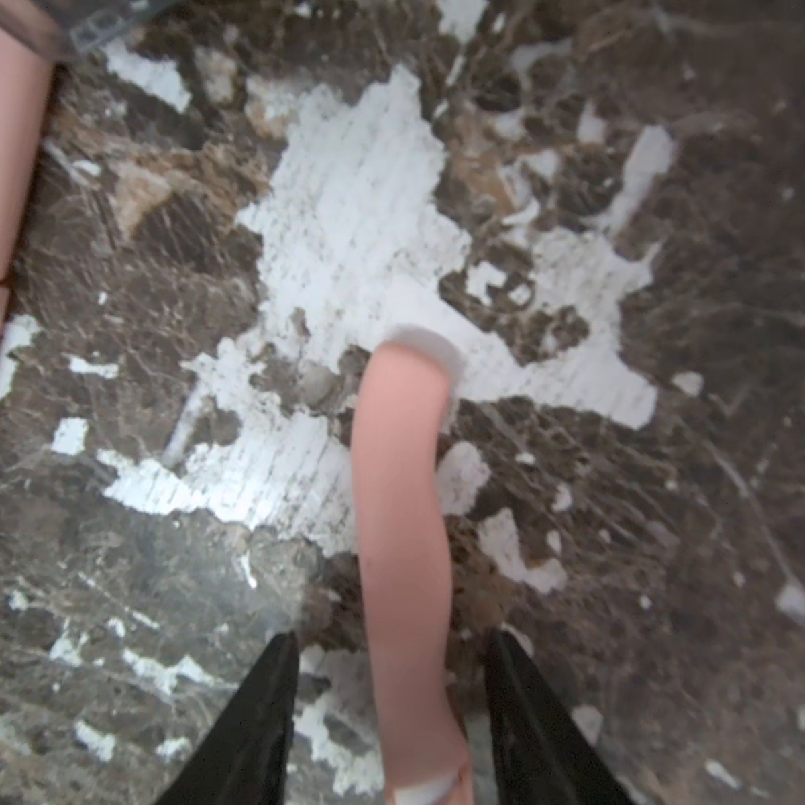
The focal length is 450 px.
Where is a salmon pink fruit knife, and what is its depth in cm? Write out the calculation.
Position in the image: (400, 502)
Opposite edges: (359, 569), (450, 566)
Span in the image = sqrt((450 - 359)**2 + (569 - 566)**2) = 91 px
True span ~ 1.9 cm
Distance = focal length * true span / span in the image = 450 * 1.9 / 91 = 9.4 cm
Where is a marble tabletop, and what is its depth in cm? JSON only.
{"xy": [795, 419], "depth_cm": 9.1}
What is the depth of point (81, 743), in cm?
11.1
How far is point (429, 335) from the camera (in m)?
0.095
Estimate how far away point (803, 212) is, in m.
0.088
